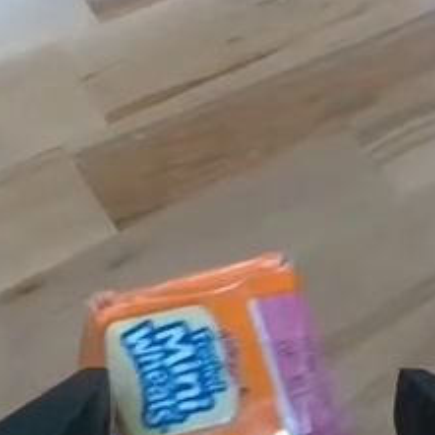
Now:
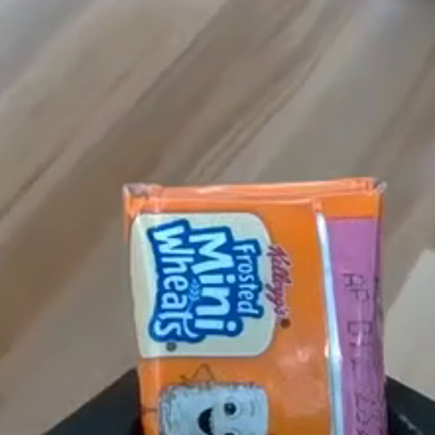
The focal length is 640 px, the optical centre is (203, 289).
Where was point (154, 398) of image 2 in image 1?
moved
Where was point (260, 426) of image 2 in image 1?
moved
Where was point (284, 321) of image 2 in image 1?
moved
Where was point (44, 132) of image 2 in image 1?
[268, 27]
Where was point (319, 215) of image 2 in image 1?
moved
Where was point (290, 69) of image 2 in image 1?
out of view
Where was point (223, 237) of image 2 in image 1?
moved
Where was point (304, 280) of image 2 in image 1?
moved
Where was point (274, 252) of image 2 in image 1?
moved
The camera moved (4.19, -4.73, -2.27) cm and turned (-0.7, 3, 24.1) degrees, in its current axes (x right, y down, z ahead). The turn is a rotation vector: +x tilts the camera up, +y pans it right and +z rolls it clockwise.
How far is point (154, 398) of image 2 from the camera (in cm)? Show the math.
Same point in image 1: it moved, so can't triangulate
Depth ≈ 8.5 cm
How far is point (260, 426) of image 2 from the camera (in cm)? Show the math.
Same point in image 1: it moved, so can't triangulate
Depth ≈ 8.4 cm
